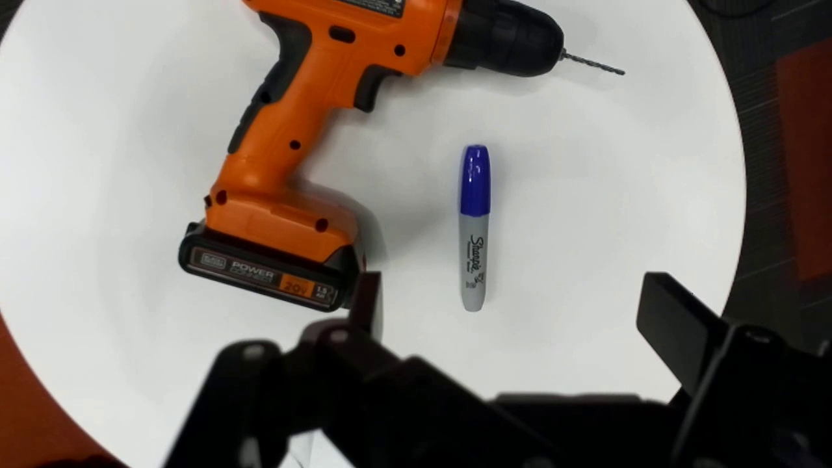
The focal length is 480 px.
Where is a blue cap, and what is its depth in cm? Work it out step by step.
Location: (475, 197)
Endpoints: (475, 145), (475, 216)
Span in the image = 216 - 145 = 71 px
Actual span ~ 5.0 cm
Depth = focal length * actual span / span in the image = 480 * 5.0 / 71 = 33.8 cm
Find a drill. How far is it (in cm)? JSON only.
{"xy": [273, 244], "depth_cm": 29.7}
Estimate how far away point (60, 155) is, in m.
0.333
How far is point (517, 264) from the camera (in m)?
0.383
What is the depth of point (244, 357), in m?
0.105
